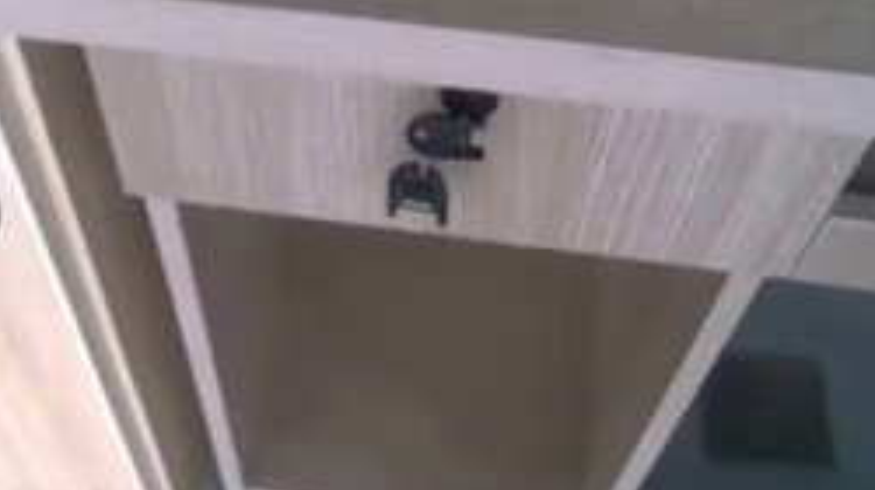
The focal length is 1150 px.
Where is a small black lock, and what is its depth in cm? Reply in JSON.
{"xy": [418, 187], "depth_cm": 40.9}
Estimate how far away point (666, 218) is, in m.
0.438
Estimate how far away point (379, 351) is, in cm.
87.7
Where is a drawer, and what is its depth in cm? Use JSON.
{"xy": [621, 183], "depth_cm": 42.2}
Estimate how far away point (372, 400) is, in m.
0.857
